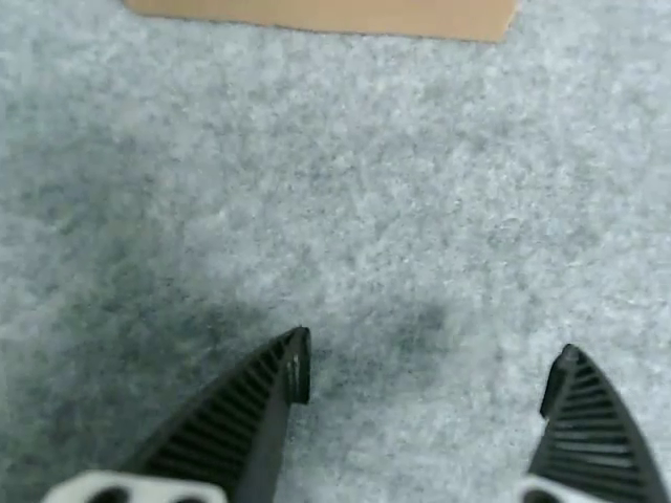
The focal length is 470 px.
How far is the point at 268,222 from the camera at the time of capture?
163 millimetres

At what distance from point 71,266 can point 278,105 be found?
91 millimetres

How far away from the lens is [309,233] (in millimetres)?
162

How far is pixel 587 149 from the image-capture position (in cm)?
17.3

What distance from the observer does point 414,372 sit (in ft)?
0.48

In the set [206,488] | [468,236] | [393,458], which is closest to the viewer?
[206,488]

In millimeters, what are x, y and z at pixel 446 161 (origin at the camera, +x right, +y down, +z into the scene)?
(36, -33, 171)

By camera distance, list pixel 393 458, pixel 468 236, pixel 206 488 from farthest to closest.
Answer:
pixel 468 236
pixel 393 458
pixel 206 488

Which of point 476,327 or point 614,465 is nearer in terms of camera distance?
point 614,465

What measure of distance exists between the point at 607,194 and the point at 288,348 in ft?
0.42

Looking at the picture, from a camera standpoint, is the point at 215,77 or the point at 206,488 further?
the point at 215,77

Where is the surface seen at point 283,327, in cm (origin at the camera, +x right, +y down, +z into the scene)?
(-2.1, 2.4, 15.2)

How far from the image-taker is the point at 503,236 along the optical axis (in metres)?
0.16

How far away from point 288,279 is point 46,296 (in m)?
0.08

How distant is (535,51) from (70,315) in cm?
19.4

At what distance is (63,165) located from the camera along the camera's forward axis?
170 mm

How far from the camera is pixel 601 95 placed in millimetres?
181

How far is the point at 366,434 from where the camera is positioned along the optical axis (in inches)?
5.58

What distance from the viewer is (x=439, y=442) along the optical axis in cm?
14.2

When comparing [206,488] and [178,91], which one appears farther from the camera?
[178,91]

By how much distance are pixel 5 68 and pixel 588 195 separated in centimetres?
22.5

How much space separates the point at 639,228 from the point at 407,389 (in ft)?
0.32

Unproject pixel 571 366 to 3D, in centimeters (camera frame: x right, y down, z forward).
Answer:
(4.9, 2.5, 10.5)
